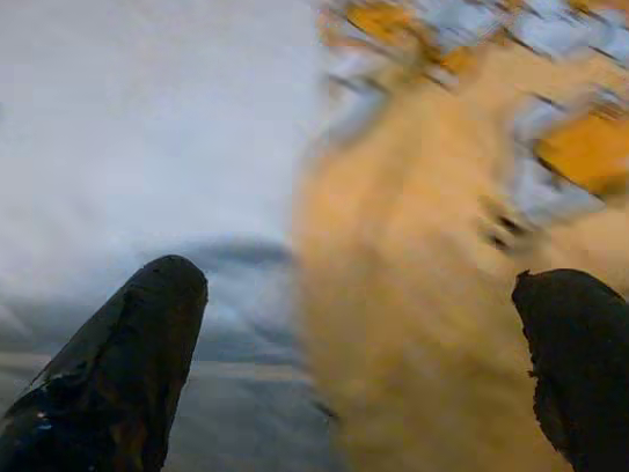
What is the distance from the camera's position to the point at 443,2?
637mm

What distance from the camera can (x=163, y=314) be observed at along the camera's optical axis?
0.081m

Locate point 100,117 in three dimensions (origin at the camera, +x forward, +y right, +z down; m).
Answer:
(0.518, -0.233, -0.129)

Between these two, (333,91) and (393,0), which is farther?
(393,0)

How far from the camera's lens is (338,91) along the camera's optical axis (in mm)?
451

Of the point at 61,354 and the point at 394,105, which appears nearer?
the point at 61,354

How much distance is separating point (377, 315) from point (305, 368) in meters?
0.080

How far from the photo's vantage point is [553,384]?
0.083 meters

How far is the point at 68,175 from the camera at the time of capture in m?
0.439

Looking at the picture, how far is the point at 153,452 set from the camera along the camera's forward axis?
0.069m

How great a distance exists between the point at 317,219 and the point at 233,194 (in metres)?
0.093

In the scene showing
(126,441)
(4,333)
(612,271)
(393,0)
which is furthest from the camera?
(393,0)

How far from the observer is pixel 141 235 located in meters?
0.373

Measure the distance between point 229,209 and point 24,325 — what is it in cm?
18.2

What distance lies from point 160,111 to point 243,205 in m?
0.206

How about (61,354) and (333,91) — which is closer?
(61,354)

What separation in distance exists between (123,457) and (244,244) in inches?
11.67

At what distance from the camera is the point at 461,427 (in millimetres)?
349

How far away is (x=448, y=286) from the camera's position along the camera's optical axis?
32.2 cm

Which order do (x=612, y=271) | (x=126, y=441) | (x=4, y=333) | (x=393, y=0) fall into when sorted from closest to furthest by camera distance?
1. (x=126, y=441)
2. (x=612, y=271)
3. (x=4, y=333)
4. (x=393, y=0)

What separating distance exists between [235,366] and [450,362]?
0.540 ft

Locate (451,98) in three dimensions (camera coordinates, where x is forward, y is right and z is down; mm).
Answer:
(438, 129, -129)

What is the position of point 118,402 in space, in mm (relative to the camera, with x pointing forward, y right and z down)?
(63, -26, 22)
